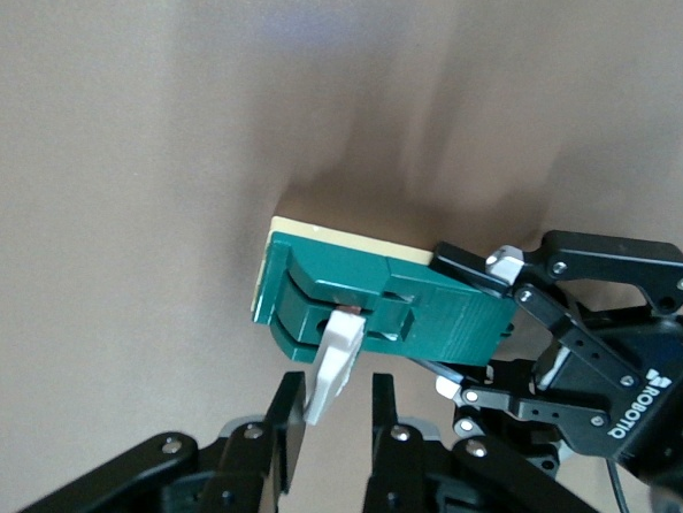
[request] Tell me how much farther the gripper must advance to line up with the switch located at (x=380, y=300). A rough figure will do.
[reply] about 3 cm
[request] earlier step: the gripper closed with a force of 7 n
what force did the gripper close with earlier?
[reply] it closed with a force of 7 n.
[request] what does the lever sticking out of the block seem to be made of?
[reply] it looks like it's made of plastic.
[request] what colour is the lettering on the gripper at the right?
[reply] white
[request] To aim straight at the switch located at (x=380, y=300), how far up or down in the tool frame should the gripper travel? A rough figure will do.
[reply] up by 3 cm
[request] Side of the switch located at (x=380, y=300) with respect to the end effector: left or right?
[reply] right
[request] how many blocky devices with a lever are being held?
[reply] there's just one.
